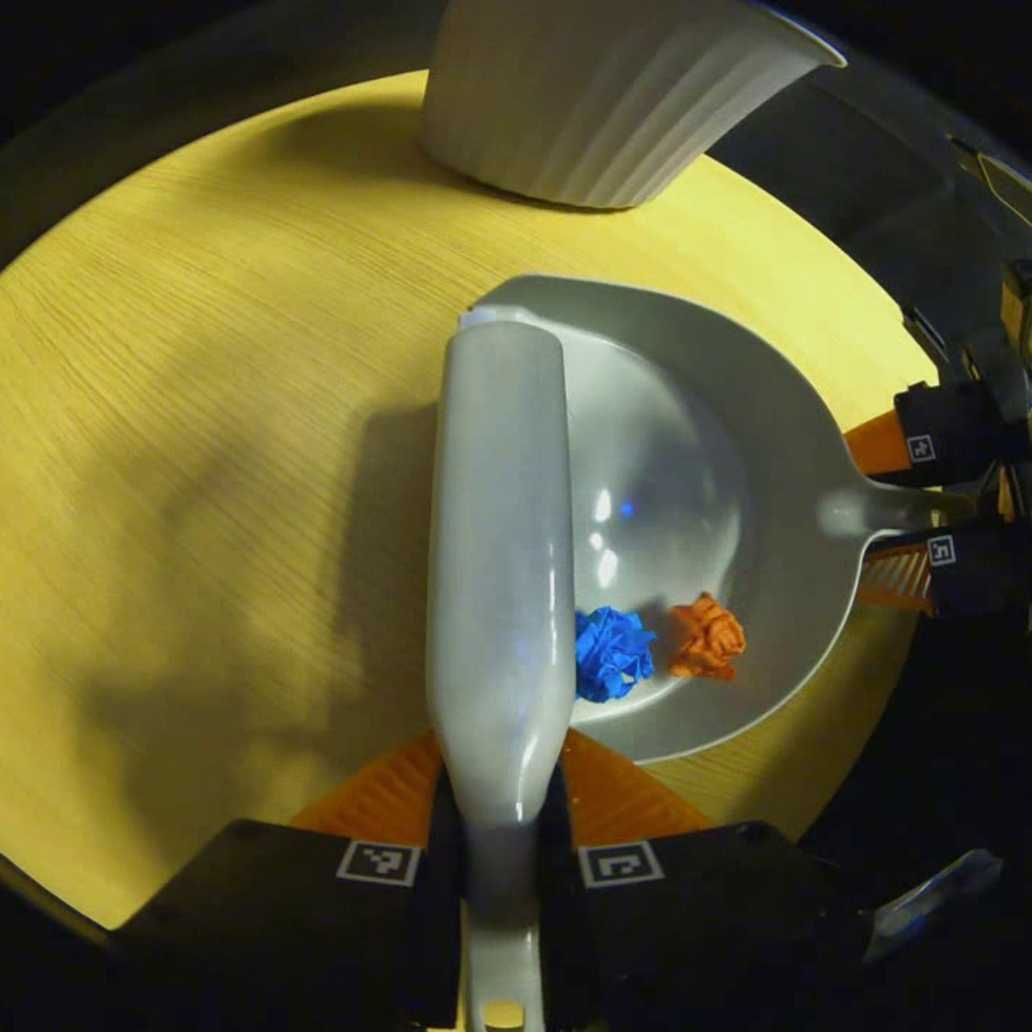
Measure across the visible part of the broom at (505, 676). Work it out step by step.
True span ≈ 3.6 cm
Opposite edges: (427, 676), (574, 676)
Span in the image = 574 - 427 = 147 px
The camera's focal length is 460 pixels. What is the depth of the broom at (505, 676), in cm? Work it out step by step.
Depth = focal length × true span / span in the image = 460 × 3.6 / 147 = 11.3 cm
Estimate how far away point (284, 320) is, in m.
0.179
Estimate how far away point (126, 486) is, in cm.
15.2
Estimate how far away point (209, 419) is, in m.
0.165
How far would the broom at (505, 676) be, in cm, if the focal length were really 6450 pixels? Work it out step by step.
Depth = focal length × true span / span in the image = 6450 × 3.6 / 147 = 158.0 cm
